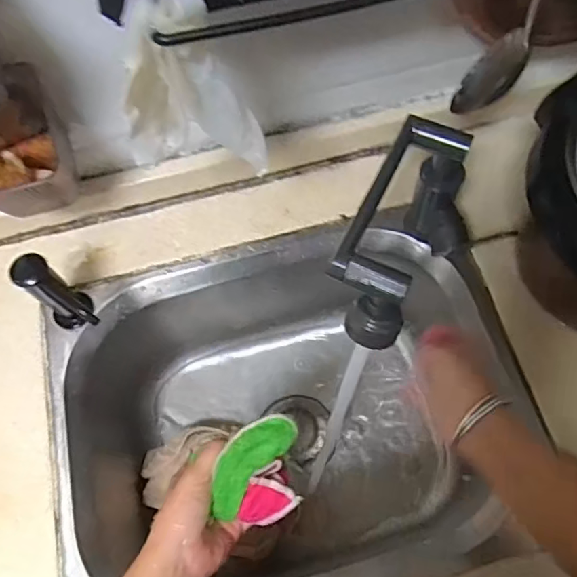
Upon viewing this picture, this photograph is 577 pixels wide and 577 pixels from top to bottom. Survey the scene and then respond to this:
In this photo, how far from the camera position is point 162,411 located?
0.774 metres

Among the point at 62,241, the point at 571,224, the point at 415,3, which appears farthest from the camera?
the point at 62,241

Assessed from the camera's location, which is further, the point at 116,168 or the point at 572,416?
the point at 116,168

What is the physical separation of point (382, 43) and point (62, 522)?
62.6 centimetres

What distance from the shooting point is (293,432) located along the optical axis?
434 millimetres

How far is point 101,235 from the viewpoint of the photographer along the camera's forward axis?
68.1cm

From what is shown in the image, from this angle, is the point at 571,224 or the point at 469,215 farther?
the point at 469,215

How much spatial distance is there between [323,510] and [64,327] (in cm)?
40.1

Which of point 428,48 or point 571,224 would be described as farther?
point 428,48

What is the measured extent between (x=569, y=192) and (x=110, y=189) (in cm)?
51.0

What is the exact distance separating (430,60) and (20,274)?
0.525 m

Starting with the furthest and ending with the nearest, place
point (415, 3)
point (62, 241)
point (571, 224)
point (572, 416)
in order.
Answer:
point (62, 241) → point (415, 3) → point (572, 416) → point (571, 224)

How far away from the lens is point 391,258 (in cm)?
64.9

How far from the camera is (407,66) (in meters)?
0.657

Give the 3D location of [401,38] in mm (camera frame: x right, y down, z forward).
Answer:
(133, -293, 635)

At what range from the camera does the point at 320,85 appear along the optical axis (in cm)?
64.2

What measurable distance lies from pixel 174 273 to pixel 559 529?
1.563 feet

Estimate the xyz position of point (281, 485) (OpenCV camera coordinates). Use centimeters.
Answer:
(-0.6, 15.8, 43.0)

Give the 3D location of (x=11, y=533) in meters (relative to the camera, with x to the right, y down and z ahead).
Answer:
(-0.275, 0.243, 0.538)

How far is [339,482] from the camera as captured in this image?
0.719 metres

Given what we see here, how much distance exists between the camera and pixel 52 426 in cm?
58.2

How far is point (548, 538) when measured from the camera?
0.384 metres

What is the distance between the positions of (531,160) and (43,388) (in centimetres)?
56.5
